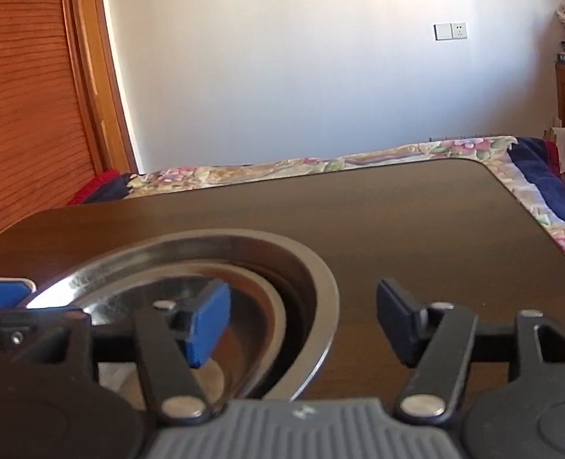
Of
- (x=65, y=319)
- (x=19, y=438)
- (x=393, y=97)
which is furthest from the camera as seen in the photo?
(x=393, y=97)

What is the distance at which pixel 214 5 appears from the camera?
196.8 centimetres

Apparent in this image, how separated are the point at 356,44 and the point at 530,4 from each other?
3.178 ft

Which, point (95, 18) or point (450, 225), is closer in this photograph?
point (450, 225)

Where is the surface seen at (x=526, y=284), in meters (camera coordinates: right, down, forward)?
(0.149, 0.037, 0.218)

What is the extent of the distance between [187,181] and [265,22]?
1.067m

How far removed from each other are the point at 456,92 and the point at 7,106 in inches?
77.64

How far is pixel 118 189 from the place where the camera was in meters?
1.380

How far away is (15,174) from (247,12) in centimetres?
149.1

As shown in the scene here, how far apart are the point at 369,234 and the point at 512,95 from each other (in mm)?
1980

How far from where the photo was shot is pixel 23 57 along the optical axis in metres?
1.010

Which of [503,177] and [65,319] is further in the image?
[503,177]

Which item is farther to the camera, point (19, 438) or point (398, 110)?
point (398, 110)

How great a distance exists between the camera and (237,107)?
86.20 inches

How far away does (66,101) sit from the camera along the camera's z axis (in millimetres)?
1227

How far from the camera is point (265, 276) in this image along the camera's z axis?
181 millimetres

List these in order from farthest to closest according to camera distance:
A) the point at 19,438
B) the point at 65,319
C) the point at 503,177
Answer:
the point at 503,177 → the point at 65,319 → the point at 19,438

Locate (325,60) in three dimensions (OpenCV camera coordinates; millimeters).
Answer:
(216, -867, 1973)

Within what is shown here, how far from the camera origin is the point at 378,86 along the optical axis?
77.45 inches

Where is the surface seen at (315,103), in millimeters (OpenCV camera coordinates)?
(171, -665, 2081)

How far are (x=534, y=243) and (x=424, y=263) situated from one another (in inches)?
3.39

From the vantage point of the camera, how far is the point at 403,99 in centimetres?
196.5

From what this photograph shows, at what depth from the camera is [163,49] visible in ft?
7.024
